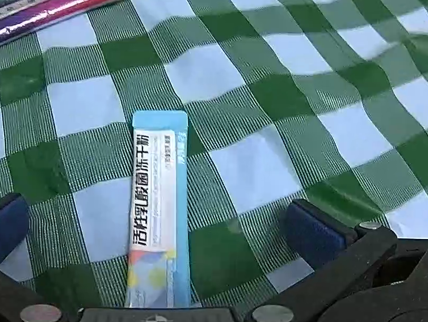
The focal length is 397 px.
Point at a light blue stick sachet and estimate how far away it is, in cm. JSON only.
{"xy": [159, 208], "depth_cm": 14.2}
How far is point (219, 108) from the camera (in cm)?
17.6
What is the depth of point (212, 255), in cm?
13.1
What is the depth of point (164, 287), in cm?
12.2
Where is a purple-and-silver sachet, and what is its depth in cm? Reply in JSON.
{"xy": [14, 28], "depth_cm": 20.8}
